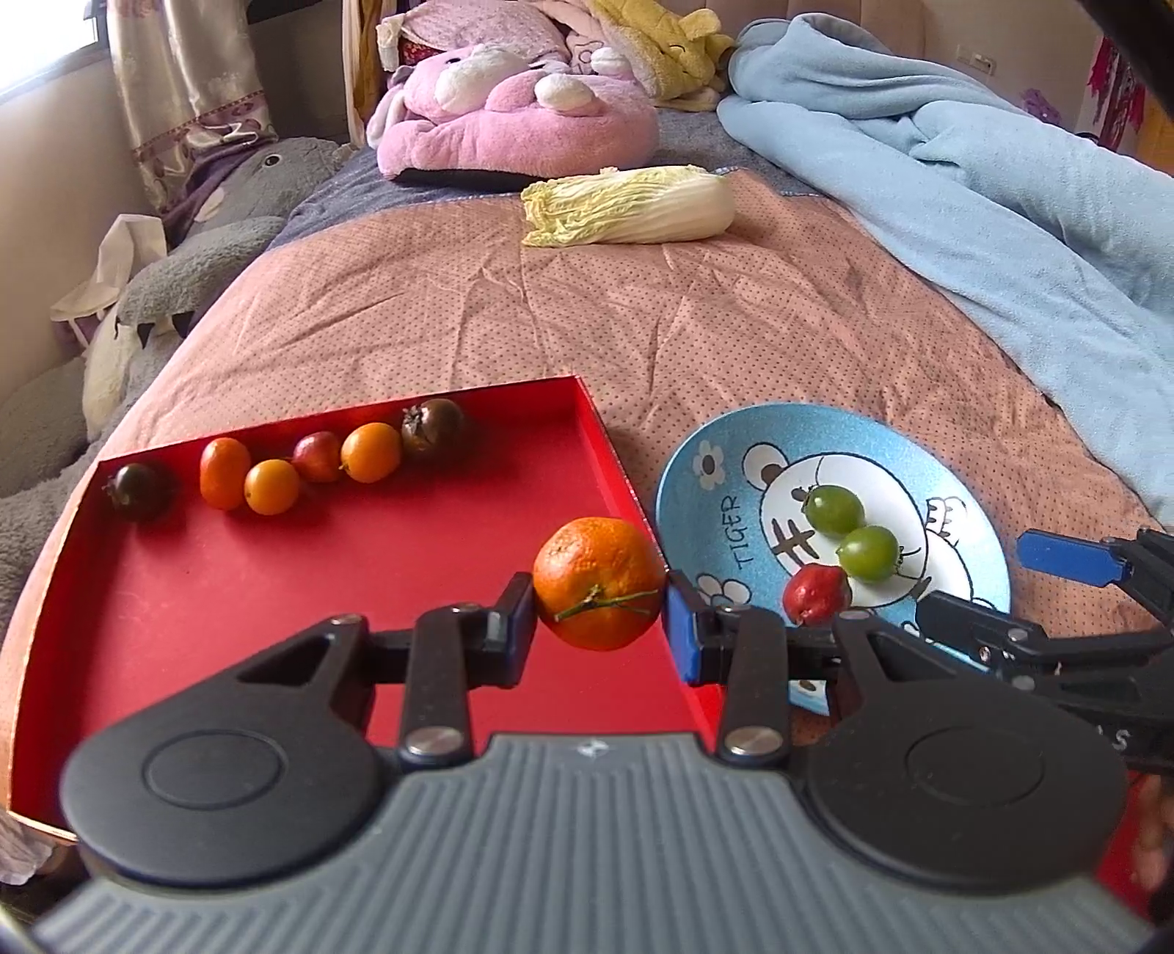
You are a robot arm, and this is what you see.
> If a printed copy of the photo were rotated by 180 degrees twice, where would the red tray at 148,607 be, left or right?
left
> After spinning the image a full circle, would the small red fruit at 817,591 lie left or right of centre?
right
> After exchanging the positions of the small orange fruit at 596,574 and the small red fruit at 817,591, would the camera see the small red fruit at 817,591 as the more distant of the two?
no
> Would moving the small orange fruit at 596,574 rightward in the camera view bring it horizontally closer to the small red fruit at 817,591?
yes
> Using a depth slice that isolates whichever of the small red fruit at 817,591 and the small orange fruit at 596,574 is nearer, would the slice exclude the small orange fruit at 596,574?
no
